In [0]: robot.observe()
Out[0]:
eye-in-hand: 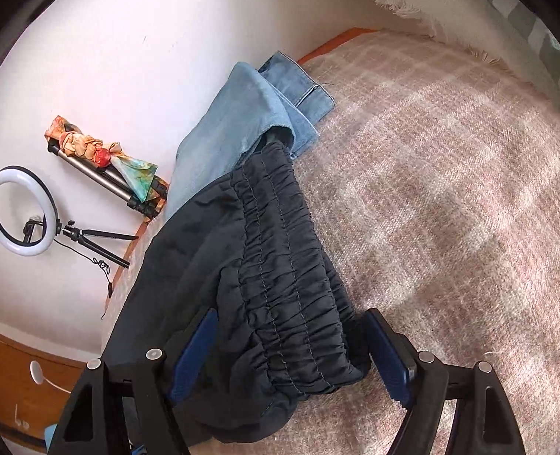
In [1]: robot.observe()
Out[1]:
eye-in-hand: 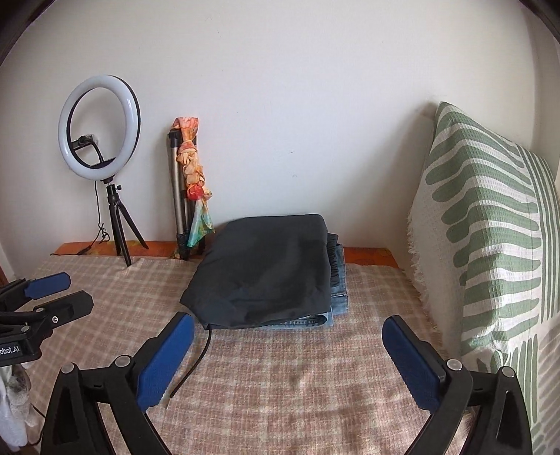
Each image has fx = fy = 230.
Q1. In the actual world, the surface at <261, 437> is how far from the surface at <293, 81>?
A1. ~598 mm

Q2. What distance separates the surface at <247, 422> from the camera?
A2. ~211 mm

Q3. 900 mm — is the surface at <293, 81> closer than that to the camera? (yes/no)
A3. yes

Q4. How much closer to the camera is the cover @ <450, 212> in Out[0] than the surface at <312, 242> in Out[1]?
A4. 333 mm

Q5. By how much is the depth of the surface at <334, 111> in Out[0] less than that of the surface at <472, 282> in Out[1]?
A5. 111 mm

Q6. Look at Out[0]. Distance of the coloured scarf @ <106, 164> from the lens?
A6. ~310 mm

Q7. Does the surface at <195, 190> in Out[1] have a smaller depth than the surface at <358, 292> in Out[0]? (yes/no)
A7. no

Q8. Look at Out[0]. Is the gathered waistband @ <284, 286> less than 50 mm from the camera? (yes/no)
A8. no

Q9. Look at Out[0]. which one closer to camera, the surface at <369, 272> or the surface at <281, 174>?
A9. the surface at <369, 272>

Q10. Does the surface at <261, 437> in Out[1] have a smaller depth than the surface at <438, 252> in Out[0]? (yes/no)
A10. no

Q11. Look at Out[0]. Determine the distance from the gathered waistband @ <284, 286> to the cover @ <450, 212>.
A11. ~89 mm

